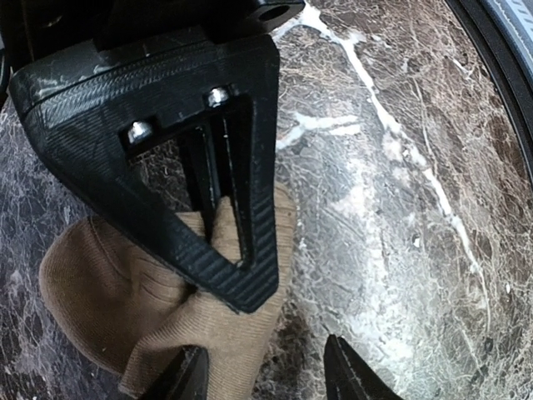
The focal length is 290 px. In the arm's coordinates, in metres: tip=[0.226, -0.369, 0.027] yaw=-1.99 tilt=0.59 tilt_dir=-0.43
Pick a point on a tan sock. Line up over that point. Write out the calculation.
Tan sock: pixel (125, 310)
Going straight down, the gripper lands at: (266, 352)
Offset right in the image ≈ -0.060 m
Offset up in the image ≈ 0.011 m
Image right, in the arm's axes = (cos(yaw), sin(yaw)) = (cos(-1.99), sin(-1.99)) = (-0.407, -0.913)
Image up, in the arm's axes = (-sin(yaw), cos(yaw)) = (0.913, -0.407)
Move = offset right × image right + offset up × image up = -0.060 × (-0.407, -0.913) + 0.011 × (0.913, -0.407) = (0.034, 0.050) m
Target = tip + move = (0.226, -0.369) + (0.034, 0.050) = (0.260, -0.319) m
Length of the move = √(0.034² + 0.050²) = 0.060 m
Lined up to begin with (within 0.02 m)? 0.060 ≥ 0.02, so no
